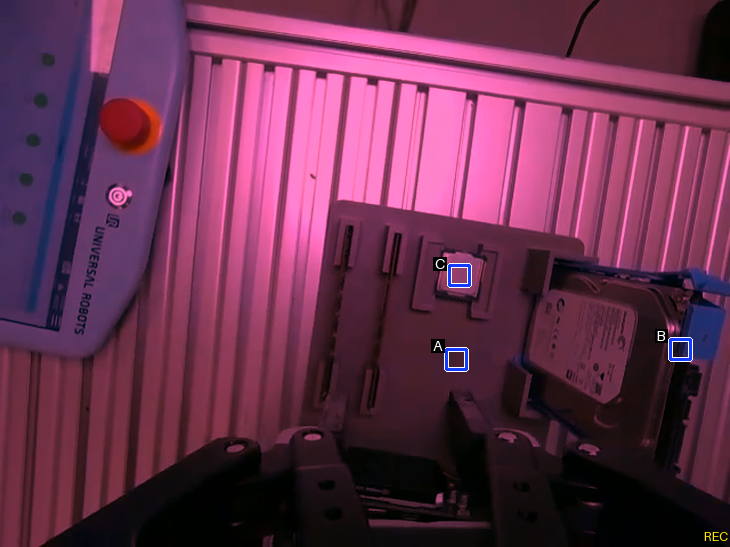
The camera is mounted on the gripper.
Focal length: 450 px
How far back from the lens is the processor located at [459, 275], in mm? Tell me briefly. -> Looks like 347 millimeters.
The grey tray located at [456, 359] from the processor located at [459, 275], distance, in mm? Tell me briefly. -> roughly 70 millimeters
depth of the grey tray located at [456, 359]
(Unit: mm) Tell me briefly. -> Maybe 364 millimeters.
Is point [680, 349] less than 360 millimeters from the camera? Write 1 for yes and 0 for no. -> 1
